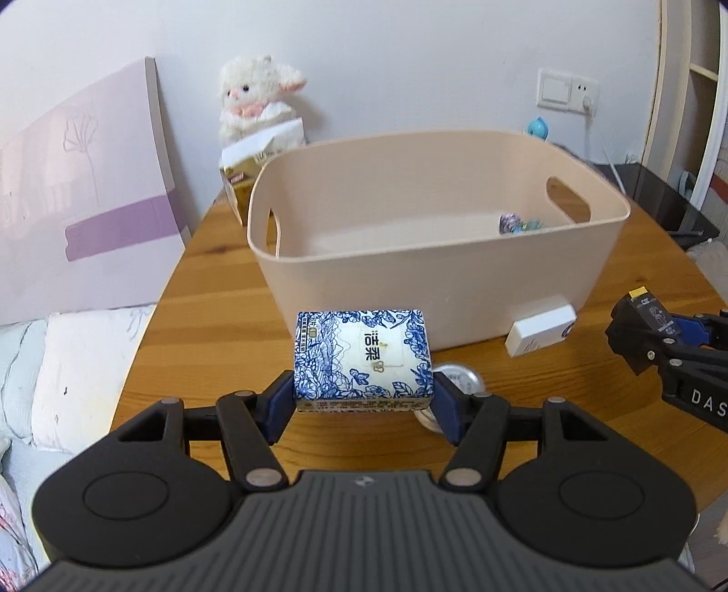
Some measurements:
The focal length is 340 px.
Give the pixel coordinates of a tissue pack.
(363,360)
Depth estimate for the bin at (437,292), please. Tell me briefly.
I'd estimate 20.7 cm.
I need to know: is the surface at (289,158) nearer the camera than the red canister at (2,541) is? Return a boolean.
The camera can't see the red canister from here.
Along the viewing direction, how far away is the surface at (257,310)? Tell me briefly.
The surface at (257,310) sits about 32.5 cm away.
